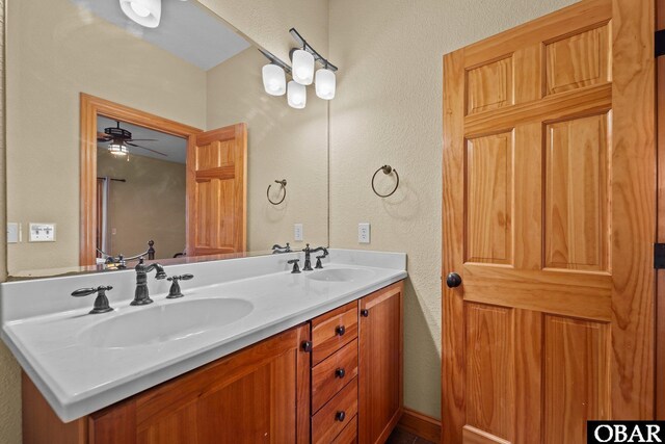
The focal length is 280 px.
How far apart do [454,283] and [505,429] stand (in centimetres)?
63

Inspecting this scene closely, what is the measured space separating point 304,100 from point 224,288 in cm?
125

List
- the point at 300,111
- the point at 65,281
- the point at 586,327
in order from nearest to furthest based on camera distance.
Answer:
the point at 65,281 → the point at 586,327 → the point at 300,111

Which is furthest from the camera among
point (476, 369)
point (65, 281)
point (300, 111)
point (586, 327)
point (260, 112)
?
point (300, 111)

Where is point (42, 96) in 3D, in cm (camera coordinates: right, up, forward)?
(-82, 36, 80)

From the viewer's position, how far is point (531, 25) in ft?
3.75

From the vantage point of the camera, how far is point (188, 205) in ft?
3.77

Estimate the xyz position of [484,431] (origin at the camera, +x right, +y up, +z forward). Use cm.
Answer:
(67, -92, 124)

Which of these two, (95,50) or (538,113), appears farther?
(538,113)

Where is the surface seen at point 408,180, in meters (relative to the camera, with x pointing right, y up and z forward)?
(0.42, 0.23, 1.55)

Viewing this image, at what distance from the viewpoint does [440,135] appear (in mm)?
1453

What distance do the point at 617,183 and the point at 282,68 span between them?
5.24 feet

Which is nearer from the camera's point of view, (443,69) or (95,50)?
(95,50)

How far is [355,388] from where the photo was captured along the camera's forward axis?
1108 mm

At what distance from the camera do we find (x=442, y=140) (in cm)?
142

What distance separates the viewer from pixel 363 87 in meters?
1.74

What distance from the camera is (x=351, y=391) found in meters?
1.08

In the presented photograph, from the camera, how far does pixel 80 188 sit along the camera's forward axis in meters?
0.84

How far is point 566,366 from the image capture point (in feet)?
3.54

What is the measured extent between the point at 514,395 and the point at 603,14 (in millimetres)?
1497

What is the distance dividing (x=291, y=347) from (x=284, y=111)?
135 centimetres

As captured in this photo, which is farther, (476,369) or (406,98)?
(406,98)

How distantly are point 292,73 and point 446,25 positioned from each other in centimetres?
85
